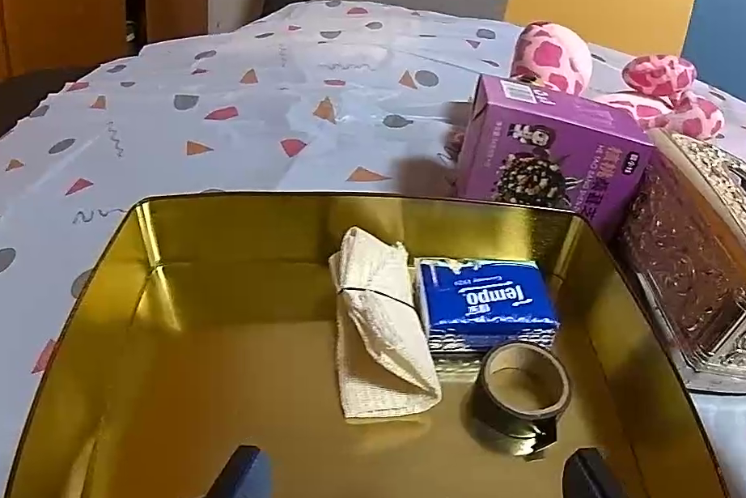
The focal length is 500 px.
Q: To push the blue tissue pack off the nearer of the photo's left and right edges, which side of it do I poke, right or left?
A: left
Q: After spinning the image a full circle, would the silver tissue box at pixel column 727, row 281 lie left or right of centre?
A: right
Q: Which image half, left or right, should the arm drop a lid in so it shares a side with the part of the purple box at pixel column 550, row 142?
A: right
